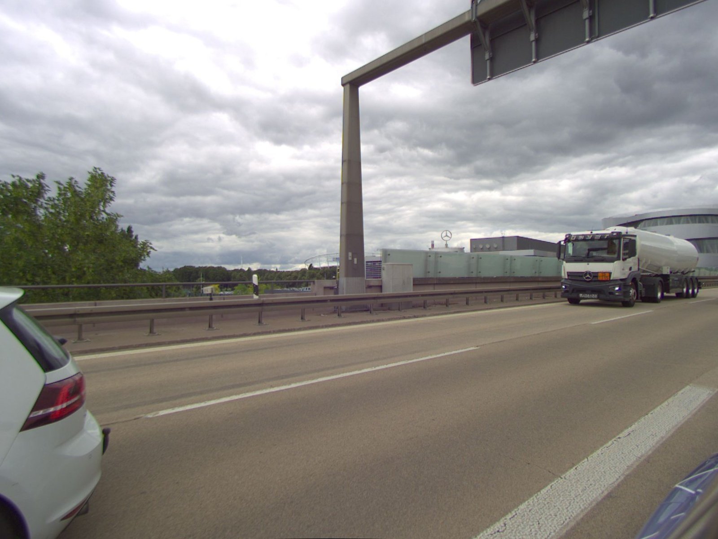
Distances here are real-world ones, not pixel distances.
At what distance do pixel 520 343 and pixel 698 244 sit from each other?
24.0m

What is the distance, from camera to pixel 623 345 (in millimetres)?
8989

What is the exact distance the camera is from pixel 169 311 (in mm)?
9058

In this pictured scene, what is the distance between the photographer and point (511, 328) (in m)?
11.1

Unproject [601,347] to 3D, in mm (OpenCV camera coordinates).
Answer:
(4520, 1407, 8658)

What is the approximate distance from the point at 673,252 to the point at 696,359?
17.9 meters

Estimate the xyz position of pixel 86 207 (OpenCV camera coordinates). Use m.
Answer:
(-6.26, -1.37, 9.85)

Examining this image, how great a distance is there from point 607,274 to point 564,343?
1083 cm

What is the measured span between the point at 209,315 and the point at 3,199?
537 cm

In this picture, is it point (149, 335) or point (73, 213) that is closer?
point (149, 335)

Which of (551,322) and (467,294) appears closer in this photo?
(551,322)

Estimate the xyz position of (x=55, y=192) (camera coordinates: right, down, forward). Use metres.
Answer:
(-7.81, -1.91, 10.99)

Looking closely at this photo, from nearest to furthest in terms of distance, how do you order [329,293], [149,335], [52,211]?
[149,335]
[52,211]
[329,293]

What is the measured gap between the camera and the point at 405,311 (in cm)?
1428

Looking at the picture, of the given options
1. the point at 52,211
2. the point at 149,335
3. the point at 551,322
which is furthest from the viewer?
the point at 551,322

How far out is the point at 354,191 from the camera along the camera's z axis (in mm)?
14411

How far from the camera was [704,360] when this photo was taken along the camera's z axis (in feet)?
24.9

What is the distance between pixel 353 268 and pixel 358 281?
443 mm

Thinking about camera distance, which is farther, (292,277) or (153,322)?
(292,277)

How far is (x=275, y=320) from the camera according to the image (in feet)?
37.2

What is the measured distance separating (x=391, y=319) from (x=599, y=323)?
545 centimetres

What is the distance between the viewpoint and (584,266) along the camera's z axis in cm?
1870

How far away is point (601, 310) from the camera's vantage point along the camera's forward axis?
16.1 m
